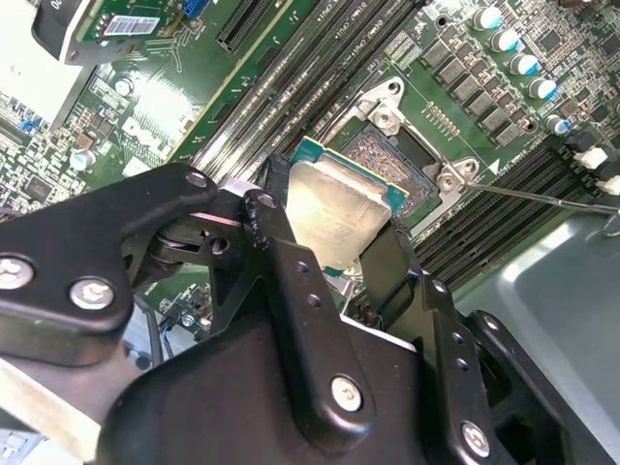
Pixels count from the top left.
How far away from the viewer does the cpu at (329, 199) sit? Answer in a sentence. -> Seen from the camera, the cpu at (329, 199) lies at a depth of 0.143 m.
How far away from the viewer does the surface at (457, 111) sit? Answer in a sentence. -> Seen from the camera, the surface at (457, 111) lies at a depth of 0.179 m.
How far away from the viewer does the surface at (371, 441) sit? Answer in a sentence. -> Seen from the camera, the surface at (371, 441) lies at a depth of 0.063 m.
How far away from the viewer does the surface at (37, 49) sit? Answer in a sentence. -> Seen from the camera, the surface at (37, 49) lies at a depth of 0.163 m.
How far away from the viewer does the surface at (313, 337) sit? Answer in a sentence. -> Seen from the camera, the surface at (313, 337) lies at a depth of 0.069 m.
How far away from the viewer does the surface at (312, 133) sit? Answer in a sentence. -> Seen from the camera, the surface at (312, 133) lies at a depth of 0.185 m.
